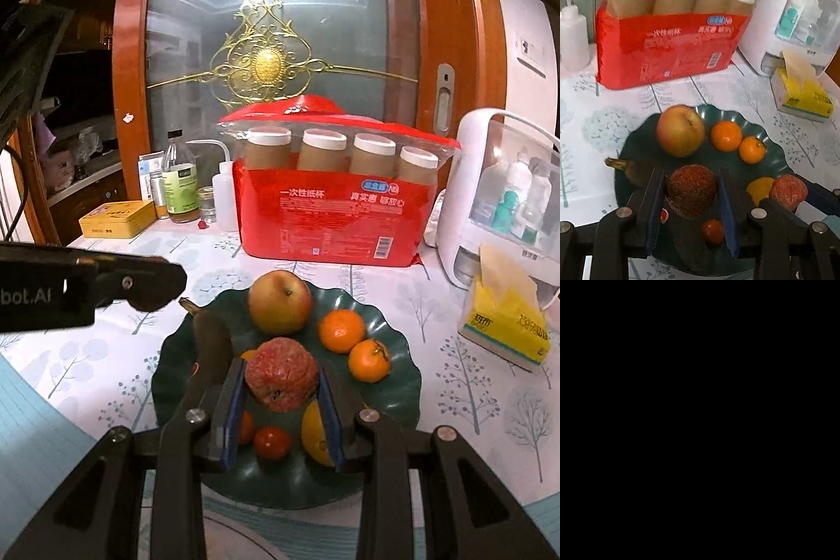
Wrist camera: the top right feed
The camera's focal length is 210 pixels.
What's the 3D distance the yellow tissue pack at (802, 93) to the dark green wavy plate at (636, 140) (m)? 0.32 m
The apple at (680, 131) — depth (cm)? 24 cm
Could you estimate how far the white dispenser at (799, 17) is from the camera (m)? 0.41 m
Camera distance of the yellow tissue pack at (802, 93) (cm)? 36 cm
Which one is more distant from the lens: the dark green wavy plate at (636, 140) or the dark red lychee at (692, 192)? the dark green wavy plate
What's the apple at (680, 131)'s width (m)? 0.06 m
